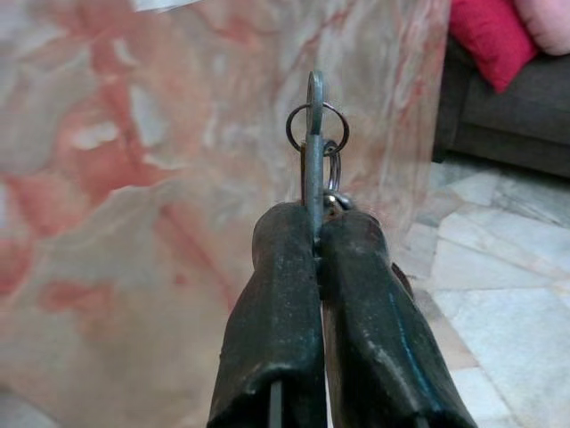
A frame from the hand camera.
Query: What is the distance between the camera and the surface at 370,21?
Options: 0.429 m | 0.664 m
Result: 0.429 m
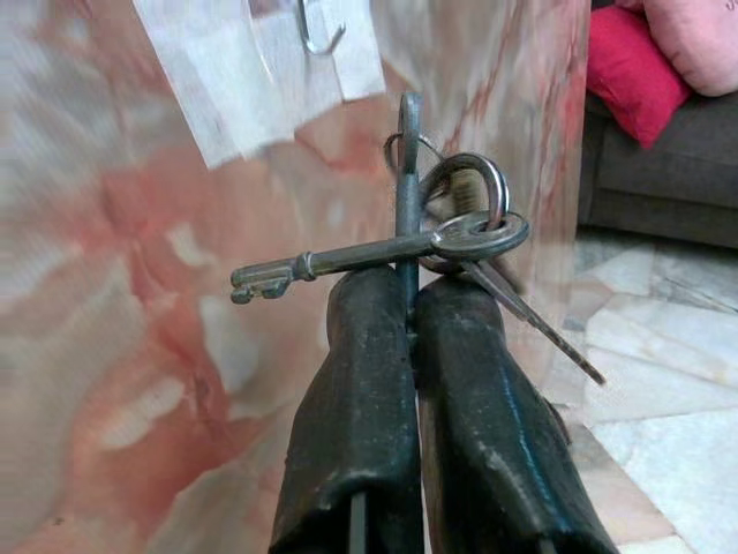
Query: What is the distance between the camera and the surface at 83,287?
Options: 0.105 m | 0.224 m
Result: 0.105 m
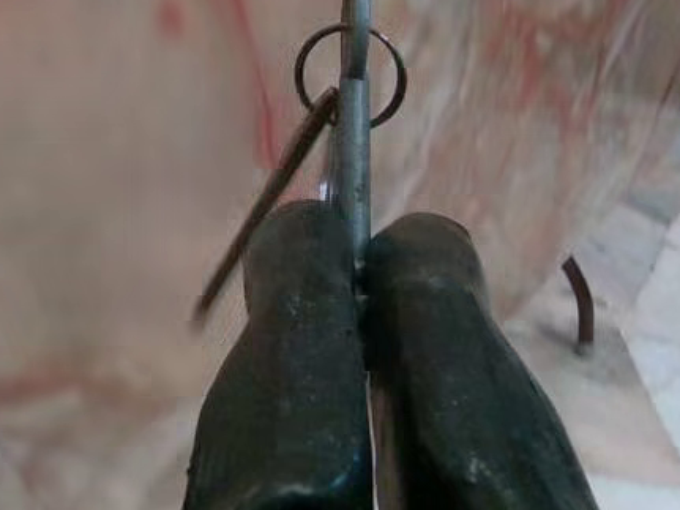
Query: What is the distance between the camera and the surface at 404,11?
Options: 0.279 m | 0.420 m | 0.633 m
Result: 0.279 m
